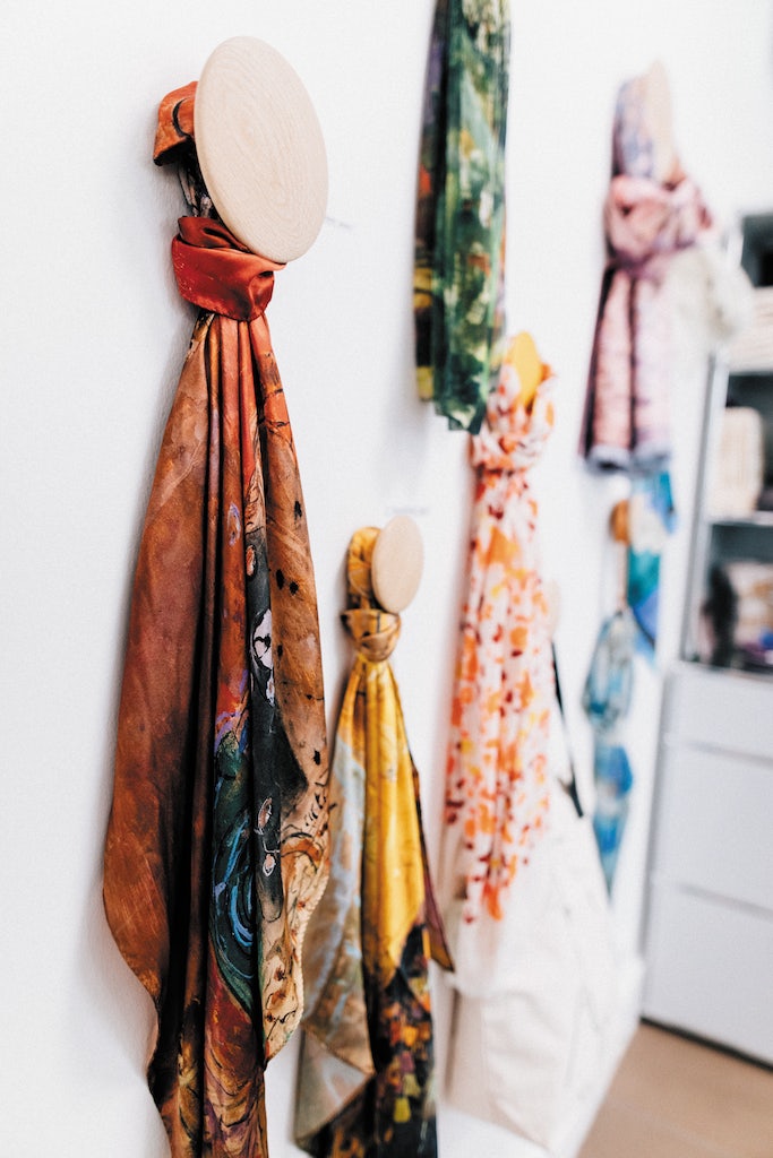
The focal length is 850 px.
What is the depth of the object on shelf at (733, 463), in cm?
208.6
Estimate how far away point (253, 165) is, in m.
0.610
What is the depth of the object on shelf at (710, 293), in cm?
173.2
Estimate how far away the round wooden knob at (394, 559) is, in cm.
90.1
